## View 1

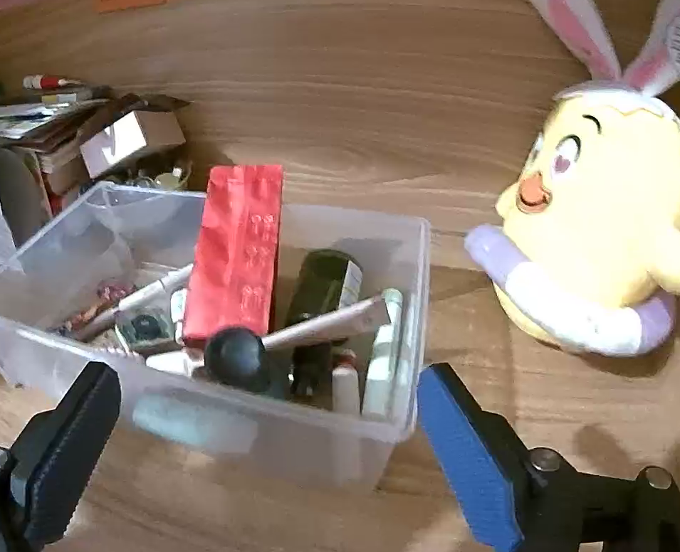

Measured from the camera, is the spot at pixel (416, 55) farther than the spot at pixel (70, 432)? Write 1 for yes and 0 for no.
1

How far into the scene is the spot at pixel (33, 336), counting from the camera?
~7.2 inches.

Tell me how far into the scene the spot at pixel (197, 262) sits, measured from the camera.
~10.8 inches.

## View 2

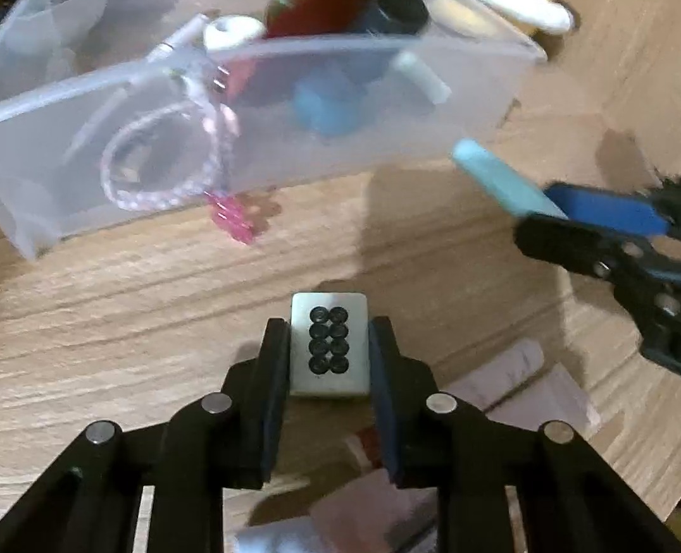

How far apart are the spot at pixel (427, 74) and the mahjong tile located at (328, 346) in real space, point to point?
~4.5 inches.

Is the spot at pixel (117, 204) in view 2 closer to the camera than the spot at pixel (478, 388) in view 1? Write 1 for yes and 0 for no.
1

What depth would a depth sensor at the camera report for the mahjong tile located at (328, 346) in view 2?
~4.7 inches.

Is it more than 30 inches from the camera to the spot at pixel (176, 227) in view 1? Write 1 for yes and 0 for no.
0

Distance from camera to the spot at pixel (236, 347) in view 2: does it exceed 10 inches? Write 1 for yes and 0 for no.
0

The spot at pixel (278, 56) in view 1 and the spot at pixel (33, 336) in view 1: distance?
~11.3 inches.

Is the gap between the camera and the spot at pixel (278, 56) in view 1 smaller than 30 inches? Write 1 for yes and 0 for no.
1

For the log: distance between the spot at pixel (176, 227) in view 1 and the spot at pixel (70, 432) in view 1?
~10.3 inches.

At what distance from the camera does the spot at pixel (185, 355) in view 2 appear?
~5.1 inches.

